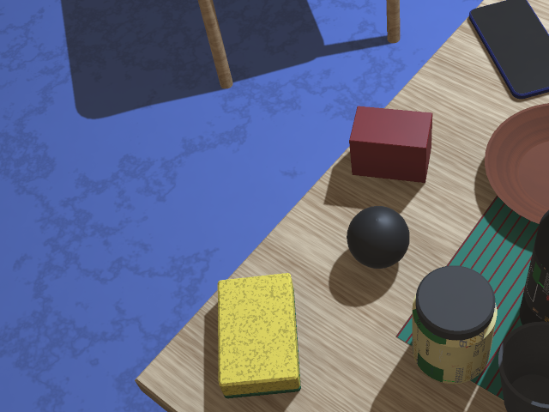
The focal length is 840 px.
The difference in camera distance, the ball near [378, 237] minus the jar near [453, 324], is 10.8 centimeters.
The difference in camera distance, the block near [391, 143] minus the spot at [485, 305], is 16.1 centimeters.
The difference in camera distance, the spot at [35, 215] minus the spot at [499, 121], is 77.9 centimeters.
Of the spot at [515, 178] and the spot at [226, 136], the camera is farther from the spot at [226, 136].
Of the sponge near [257, 336] and the spot at [466, 154], the shallower in depth is the sponge near [257, 336].
